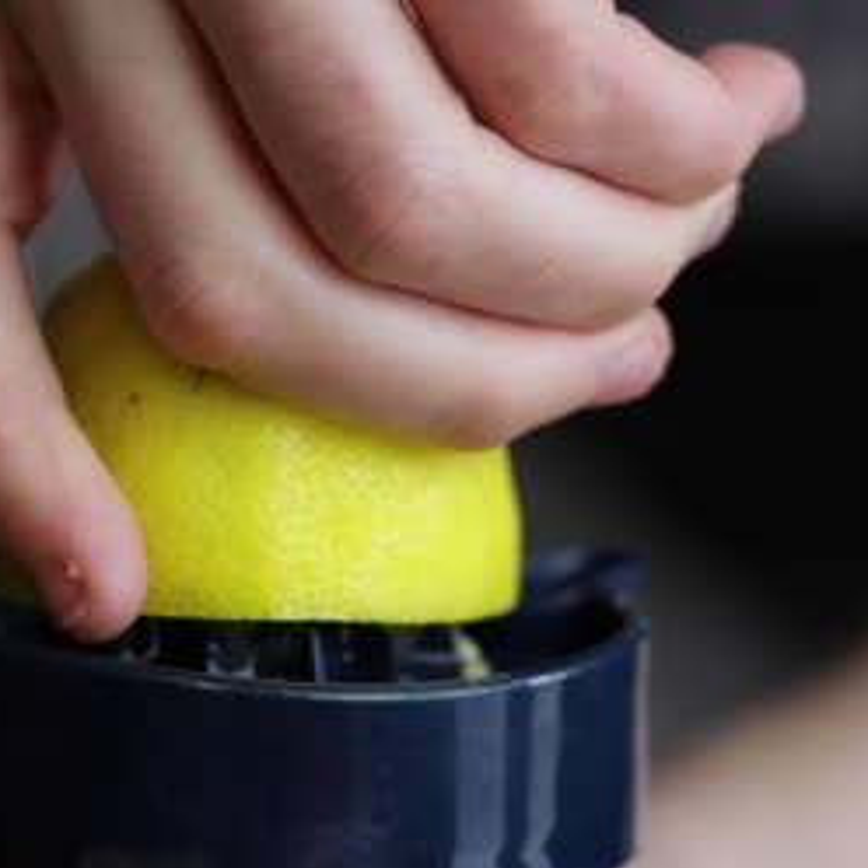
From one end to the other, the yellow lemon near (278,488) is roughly 62 mm.
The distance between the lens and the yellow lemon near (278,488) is 424 mm.
